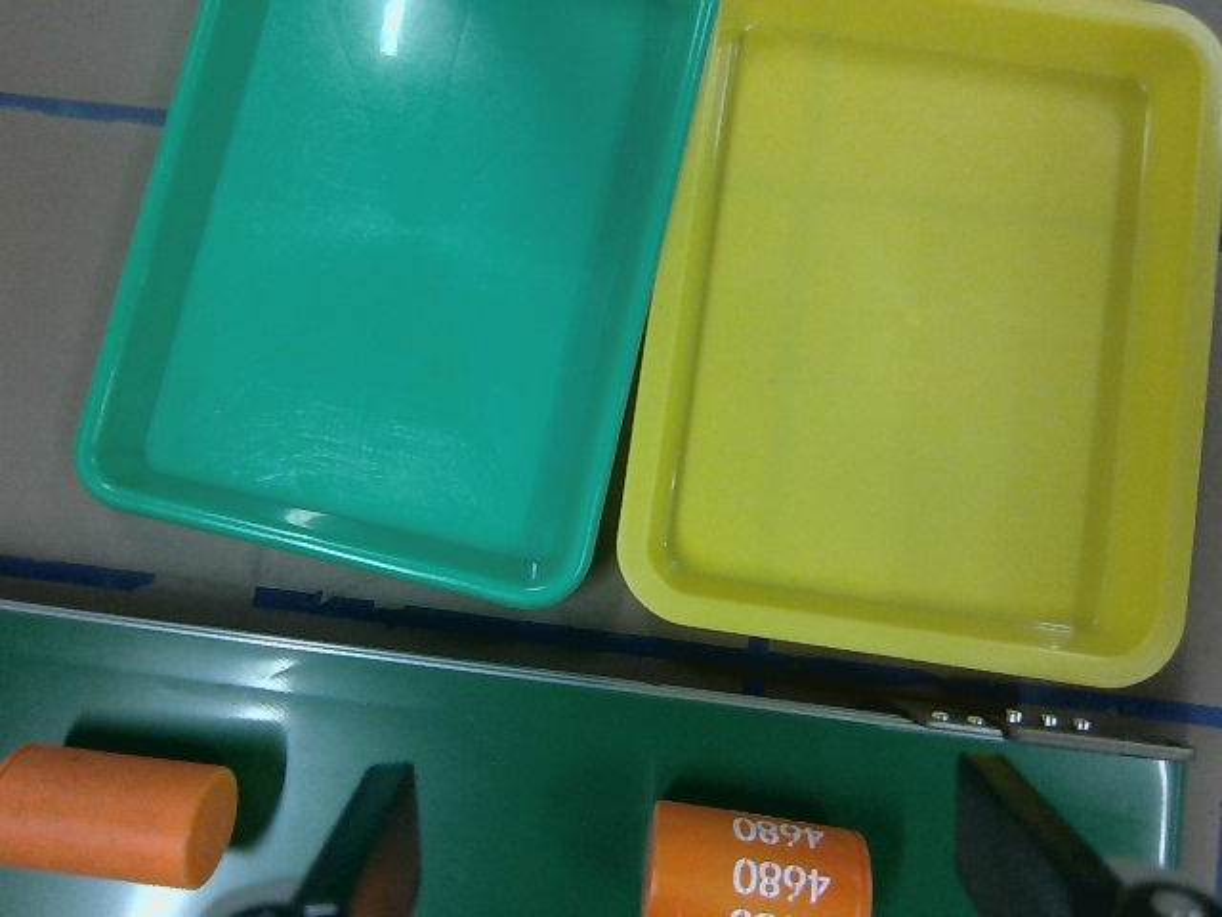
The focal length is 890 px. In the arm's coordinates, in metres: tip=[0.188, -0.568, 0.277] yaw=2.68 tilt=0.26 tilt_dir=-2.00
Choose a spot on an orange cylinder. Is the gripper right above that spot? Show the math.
Orange cylinder: pixel (83, 812)
Where the gripper would land: (650, 662)
Gap right in the picture ≈ -0.219 m
Gap up in the picture ≈ -0.045 m
Picture right, in the arm's axes = (cos(yaw), sin(yaw)) = (cos(2.68), sin(2.68)) = (-0.895, 0.445)
Picture up, in the arm's axes = (-sin(yaw), cos(yaw)) = (-0.445, -0.895)
Move = gap right × picture right + gap up × picture up = -0.219 × (-0.895, 0.445) + (-0.045) × (-0.445, -0.895) = (0.216, -0.057) m
Goal = tip + move = (0.188, -0.568) + (0.216, -0.057) = (0.404, -0.625) m
Length of the move = √(0.216² + (-0.057)²) = 0.223 m
Lined up (within 0.02 m)? 0.223 ≥ 0.02, so no
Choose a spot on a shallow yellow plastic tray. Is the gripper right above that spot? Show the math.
Shallow yellow plastic tray: pixel (923, 400)
Where the gripper would land: (650, 662)
Gap right in the picture ≈ 0.138 m
Gap up in the picture ≈ 0.124 m
Picture right, in the arm's axes = (cos(yaw), sin(yaw)) = (cos(2.68), sin(2.68)) = (-0.895, 0.445)
Picture up, in the arm's axes = (-sin(yaw), cos(yaw)) = (-0.445, -0.895)
Move = gap right × picture right + gap up × picture up = 0.138 × (-0.895, 0.445) + 0.124 × (-0.445, -0.895) = (-0.179, -0.050) m
Goal = tip + move = (0.188, -0.568) + (-0.179, -0.050) = (0.009, -0.618) m
Length of the move = √((-0.179)² + (-0.050)²) = 0.186 m
Lined up (within 0.02 m)? 0.186 ≥ 0.02, so no
